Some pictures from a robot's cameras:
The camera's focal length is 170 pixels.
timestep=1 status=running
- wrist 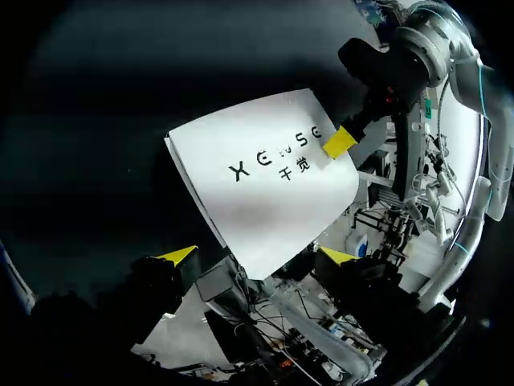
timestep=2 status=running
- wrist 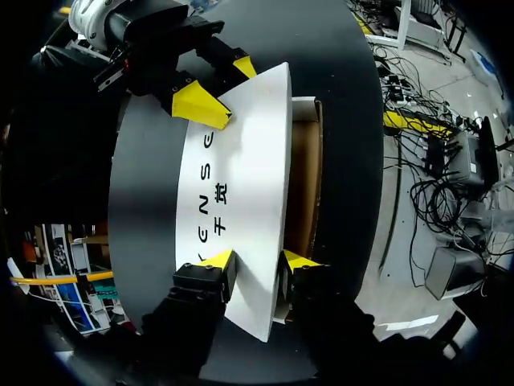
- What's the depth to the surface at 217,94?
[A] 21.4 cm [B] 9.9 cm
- A
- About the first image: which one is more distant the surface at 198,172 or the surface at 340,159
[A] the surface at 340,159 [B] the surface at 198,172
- A
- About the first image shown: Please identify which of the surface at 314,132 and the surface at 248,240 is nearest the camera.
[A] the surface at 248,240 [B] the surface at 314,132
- A
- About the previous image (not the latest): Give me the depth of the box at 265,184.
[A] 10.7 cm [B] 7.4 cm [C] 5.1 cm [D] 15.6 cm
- D
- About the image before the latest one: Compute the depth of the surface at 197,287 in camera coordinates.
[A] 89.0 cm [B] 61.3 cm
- A
